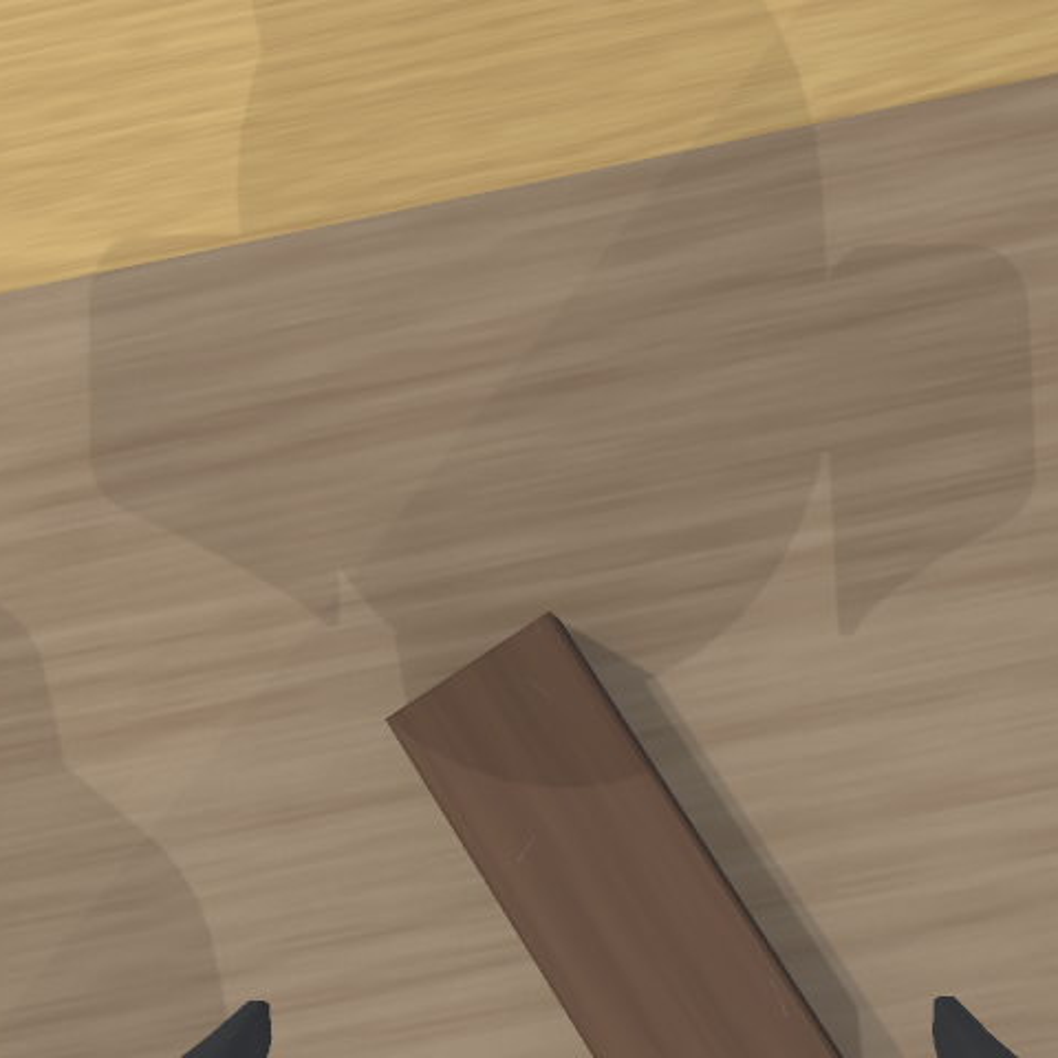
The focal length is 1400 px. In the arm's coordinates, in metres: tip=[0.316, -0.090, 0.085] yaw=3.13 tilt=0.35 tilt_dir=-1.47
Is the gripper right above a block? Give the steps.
Block: at (600, 860)
Spot straight below the gripper: (625, 955)
Error right in the image ≈ -0.004 m
Error up in the image ≈ 0.014 m
Image right, in the arm's axes = (cos(yaw), sin(yaw)) = (cos(3.13), sin(3.13)) = (-1.000, 0.012)
Image up, in the arm's axes = (-sin(yaw), cos(yaw)) = (-0.012, -1.000)
Move = error right · image right + error up · image up = -0.004 · (-1.000, 0.012) + 0.014 · (-0.012, -1.000) = (0.004, -0.014) m
Target = tip + move = (0.316, -0.090) + (0.004, -0.014) = (0.320, -0.104) m
Distance to move = √(0.004² + (-0.014)²) = 0.015 m
Lined up (within 0.02 m)? 0.015 < 0.02, so yes
